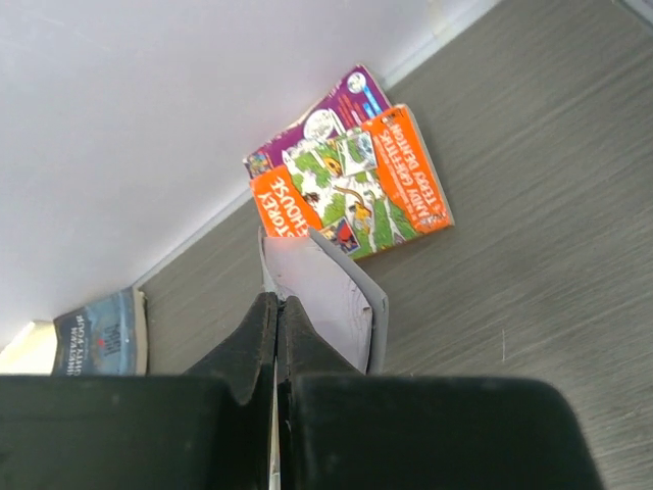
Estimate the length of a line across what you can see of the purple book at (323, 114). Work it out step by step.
Physical span ≈ 19.3 cm
Edge pixels: (245, 158), (377, 84)
Span in pixels = sqrt((377 - 245)^2 + (158 - 84)^2) = 151 px
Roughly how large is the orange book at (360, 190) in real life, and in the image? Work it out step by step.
Physical span ≈ 19.7 cm
Edge pixels: (265, 229), (431, 162)
Span in pixels = sqrt((431 - 265)^2 + (229 - 162)^2) = 179 px
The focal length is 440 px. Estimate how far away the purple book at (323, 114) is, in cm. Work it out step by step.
Depth = focal length * physical span / span in pixels = 440 * 19.3 / 151 = 56.2 cm
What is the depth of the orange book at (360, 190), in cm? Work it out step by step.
Depth = focal length * physical span / span in pixels = 440 * 19.7 / 179 = 48.4 cm
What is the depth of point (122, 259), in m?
0.696
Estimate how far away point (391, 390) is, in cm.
3.4
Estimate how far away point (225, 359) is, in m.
0.089
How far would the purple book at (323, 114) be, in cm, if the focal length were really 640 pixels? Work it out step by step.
Depth = focal length * physical span / span in pixels = 640 * 19.3 / 151 = 81.8 cm
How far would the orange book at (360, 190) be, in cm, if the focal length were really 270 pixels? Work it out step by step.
Depth = focal length * physical span / span in pixels = 270 * 19.7 / 179 = 29.7 cm
